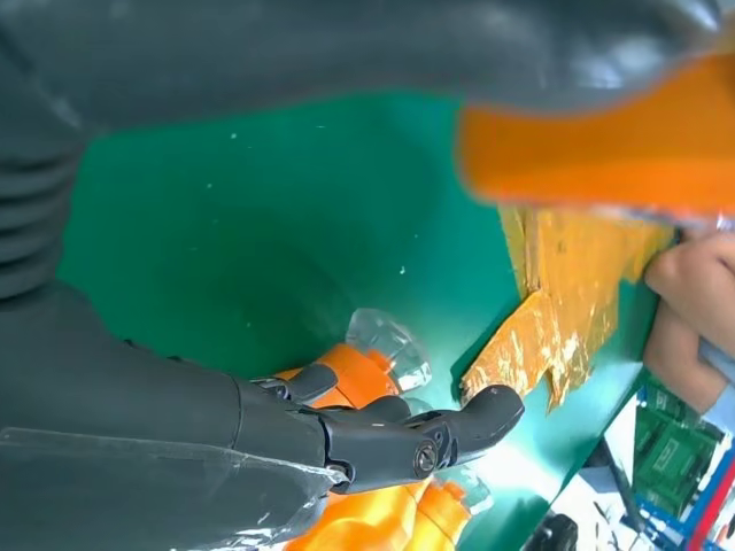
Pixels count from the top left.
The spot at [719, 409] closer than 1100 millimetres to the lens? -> Yes.
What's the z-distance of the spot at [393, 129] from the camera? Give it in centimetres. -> Approx. 28.1 centimetres.
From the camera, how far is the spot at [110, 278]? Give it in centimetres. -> Approx. 21.5 centimetres.
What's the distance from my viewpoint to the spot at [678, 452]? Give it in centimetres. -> Approx. 203.5 centimetres.
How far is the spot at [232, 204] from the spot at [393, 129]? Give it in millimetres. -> Approx. 102 millimetres.
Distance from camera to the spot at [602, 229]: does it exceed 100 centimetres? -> No.
